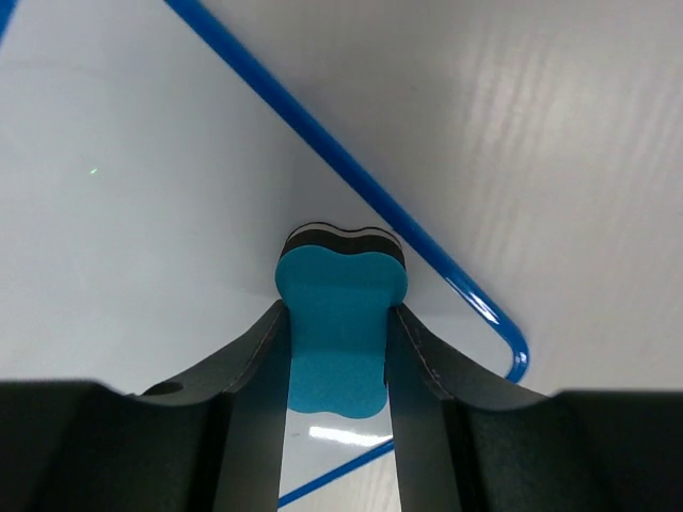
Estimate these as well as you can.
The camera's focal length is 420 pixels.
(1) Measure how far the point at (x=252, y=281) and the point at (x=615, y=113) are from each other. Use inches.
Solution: 4.9 inches
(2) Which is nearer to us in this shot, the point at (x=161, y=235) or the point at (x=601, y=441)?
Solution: the point at (x=601, y=441)
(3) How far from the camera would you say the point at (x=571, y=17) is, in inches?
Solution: 4.1 inches
